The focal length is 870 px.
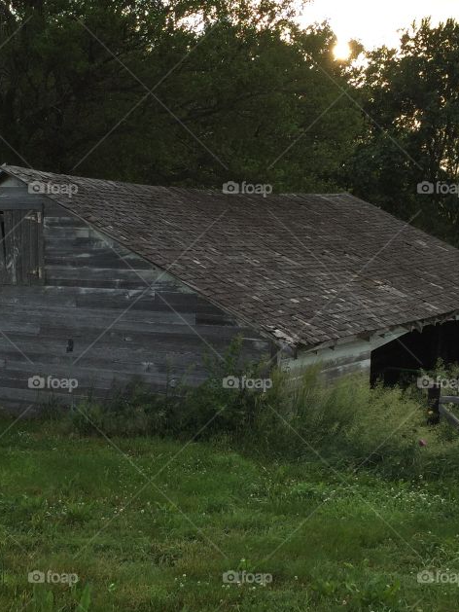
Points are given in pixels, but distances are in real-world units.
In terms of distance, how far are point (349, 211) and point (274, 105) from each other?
427cm

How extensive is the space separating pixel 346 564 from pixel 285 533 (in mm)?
1038

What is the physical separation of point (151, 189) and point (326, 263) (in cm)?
445

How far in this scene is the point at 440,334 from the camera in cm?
2384

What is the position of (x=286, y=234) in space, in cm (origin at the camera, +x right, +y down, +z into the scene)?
(142, -176, 2172)

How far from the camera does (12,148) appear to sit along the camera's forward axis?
2713 cm

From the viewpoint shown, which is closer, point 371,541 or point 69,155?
point 371,541

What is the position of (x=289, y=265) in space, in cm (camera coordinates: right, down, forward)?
(129, -88, 1873)

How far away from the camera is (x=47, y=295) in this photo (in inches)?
636

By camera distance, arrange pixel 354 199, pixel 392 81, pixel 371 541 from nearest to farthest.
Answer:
pixel 371 541, pixel 354 199, pixel 392 81

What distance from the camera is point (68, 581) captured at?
7.05m

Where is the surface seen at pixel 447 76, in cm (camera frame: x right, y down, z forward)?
(1198, -1258, 4803)

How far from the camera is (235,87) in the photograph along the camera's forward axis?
91.5 feet

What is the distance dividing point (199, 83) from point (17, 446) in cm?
1707

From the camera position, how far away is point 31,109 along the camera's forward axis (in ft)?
90.0

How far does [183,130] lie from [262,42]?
4.05 meters

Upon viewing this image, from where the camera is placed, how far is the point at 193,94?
27.5 meters

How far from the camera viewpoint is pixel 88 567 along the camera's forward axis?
24.1ft

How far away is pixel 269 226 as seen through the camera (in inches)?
865

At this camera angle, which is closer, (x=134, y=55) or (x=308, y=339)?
(x=308, y=339)

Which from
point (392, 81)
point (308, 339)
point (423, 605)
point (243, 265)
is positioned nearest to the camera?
point (423, 605)

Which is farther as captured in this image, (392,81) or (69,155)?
(392,81)

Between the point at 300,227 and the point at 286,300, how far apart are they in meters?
7.87
